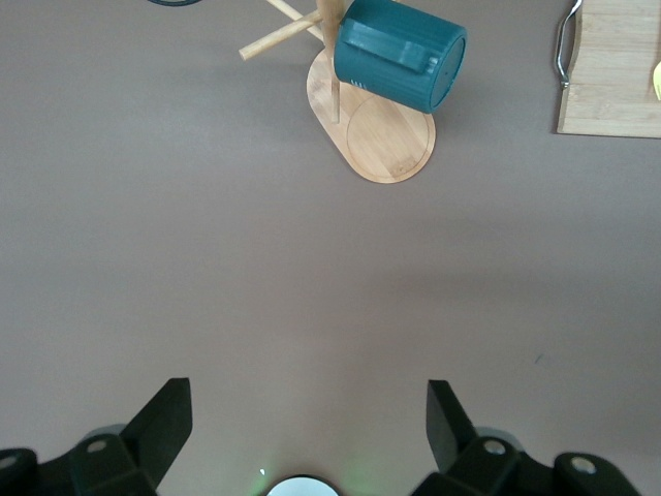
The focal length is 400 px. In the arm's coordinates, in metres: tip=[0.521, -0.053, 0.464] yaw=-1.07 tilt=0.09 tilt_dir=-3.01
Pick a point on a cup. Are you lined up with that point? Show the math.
Cup: pixel (398, 53)
Where the gripper would land: (336, 241)
Offset right in the image ~ 0.060 m
Offset up in the image ~ 0.194 m
Image right, in the arm's axes = (cos(yaw), sin(yaw)) = (cos(-1.07), sin(-1.07)) = (0.480, -0.877)
Image up, in the arm's axes = (-sin(yaw), cos(yaw)) = (0.877, 0.480)
Move = offset right * image right + offset up * image up = 0.060 * (0.480, -0.877) + 0.194 * (0.877, 0.480) = (0.199, 0.040) m
New position = tip + move = (0.521, -0.053) + (0.199, 0.040) = (0.720, -0.013) m
Distance to move = sqrt(0.199**2 + 0.040**2) = 0.203 m
Lined up (within 0.02 m)? 0.203 >= 0.02, so no
